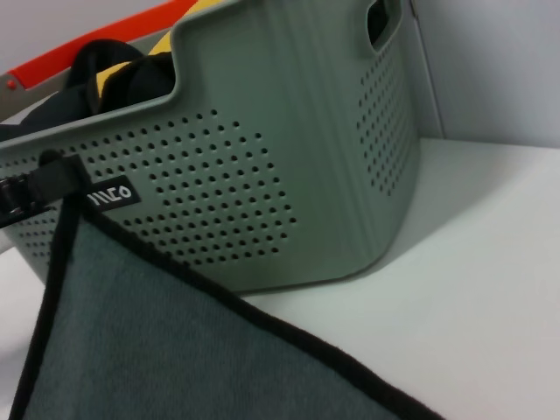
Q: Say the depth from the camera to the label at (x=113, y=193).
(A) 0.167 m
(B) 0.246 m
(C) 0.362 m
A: (C)
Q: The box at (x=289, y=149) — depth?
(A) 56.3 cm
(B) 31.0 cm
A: (B)
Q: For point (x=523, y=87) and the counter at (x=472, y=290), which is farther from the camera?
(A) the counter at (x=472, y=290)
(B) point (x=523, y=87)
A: (B)
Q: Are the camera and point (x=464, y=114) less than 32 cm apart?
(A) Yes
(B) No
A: (B)
